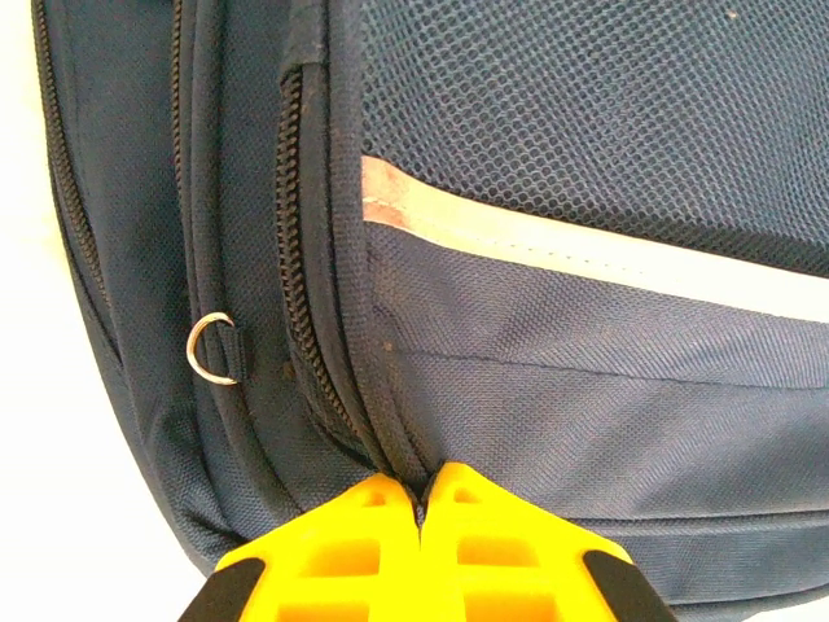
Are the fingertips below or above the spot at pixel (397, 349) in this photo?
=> below
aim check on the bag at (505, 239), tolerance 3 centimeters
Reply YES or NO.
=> NO
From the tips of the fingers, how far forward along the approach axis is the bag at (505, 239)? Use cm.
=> 1.5
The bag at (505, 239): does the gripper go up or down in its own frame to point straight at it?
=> up
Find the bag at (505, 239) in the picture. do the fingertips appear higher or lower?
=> lower
